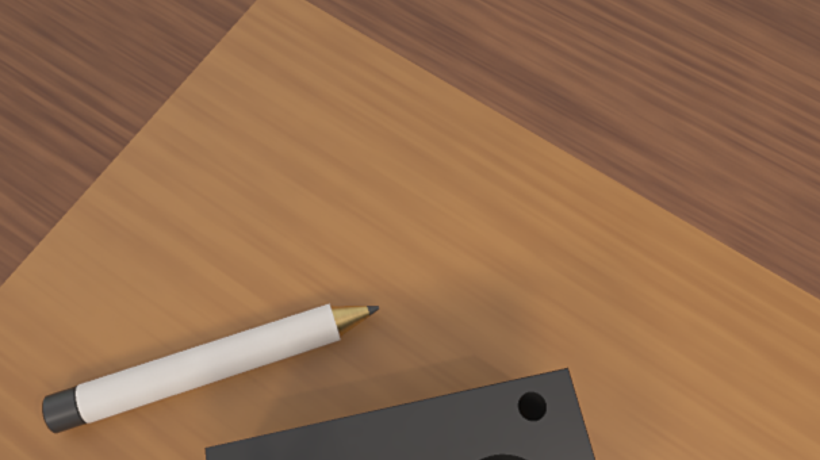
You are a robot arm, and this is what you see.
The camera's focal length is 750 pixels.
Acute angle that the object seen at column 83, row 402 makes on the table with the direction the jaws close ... 16 deg
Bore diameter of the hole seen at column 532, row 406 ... 1.0cm
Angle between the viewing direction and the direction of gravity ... 20 deg
